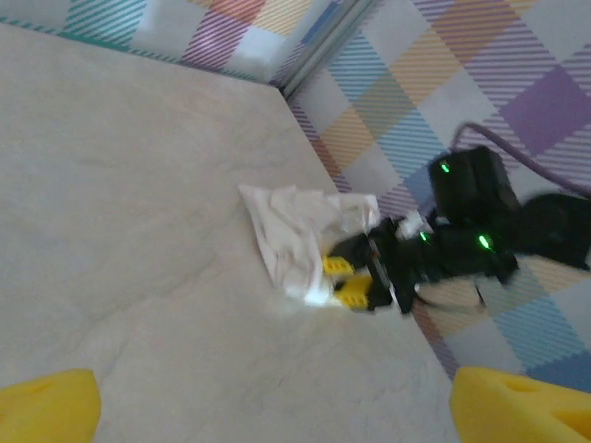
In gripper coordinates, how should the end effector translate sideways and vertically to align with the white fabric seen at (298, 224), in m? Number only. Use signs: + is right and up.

0.033, -0.118

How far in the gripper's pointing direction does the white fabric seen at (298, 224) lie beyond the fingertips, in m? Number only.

0.369

